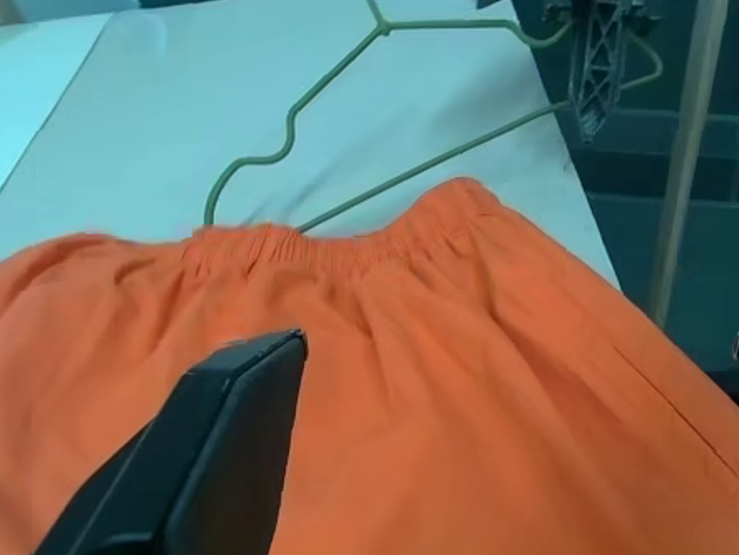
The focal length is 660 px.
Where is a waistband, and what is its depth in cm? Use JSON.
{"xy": [457, 201], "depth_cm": 34.0}
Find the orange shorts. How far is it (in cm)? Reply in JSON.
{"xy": [529, 493], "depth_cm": 24.2}
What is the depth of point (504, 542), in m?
0.234
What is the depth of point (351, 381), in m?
0.288
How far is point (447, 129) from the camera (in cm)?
44.5
